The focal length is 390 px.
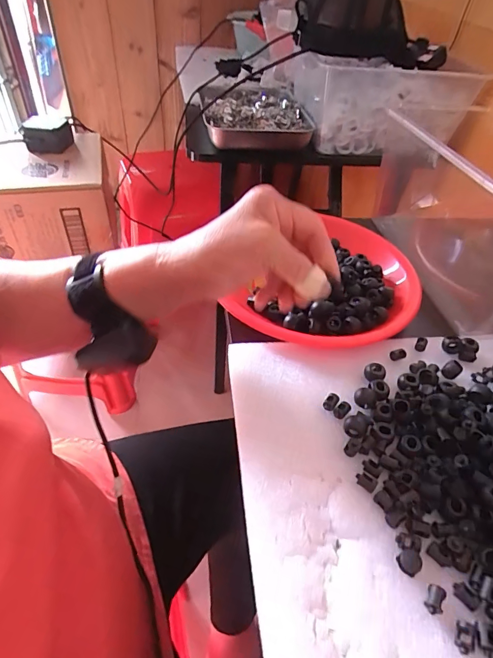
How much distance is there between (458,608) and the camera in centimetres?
22.7

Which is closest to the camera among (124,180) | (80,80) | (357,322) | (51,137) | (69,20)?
(357,322)

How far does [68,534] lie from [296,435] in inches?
6.56

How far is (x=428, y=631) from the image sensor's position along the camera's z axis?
22.0 centimetres

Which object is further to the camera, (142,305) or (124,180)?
(124,180)

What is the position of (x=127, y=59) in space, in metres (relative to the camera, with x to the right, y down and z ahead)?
(-0.390, -0.885, 1.287)

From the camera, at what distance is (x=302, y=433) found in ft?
1.01

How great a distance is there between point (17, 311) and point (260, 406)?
0.754 ft

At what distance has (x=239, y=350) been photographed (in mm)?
359

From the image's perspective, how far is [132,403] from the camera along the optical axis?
113.3 cm

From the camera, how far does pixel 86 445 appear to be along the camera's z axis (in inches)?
18.59

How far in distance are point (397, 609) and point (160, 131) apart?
5.141 ft

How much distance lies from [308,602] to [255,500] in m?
0.07

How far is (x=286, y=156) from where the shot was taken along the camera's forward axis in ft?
2.31

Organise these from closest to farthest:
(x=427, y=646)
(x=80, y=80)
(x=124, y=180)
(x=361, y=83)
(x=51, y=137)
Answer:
1. (x=427, y=646)
2. (x=361, y=83)
3. (x=51, y=137)
4. (x=124, y=180)
5. (x=80, y=80)

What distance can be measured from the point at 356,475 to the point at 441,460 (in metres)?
0.06

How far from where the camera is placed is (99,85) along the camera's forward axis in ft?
4.44

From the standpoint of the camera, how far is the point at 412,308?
1.268 ft

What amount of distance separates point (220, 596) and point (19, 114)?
5.171 feet

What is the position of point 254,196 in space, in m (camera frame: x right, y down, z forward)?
(0.006, -0.099, 0.291)

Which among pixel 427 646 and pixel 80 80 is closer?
pixel 427 646

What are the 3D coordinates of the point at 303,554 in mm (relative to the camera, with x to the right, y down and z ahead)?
(36, 142, 246)

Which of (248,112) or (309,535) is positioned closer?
(309,535)
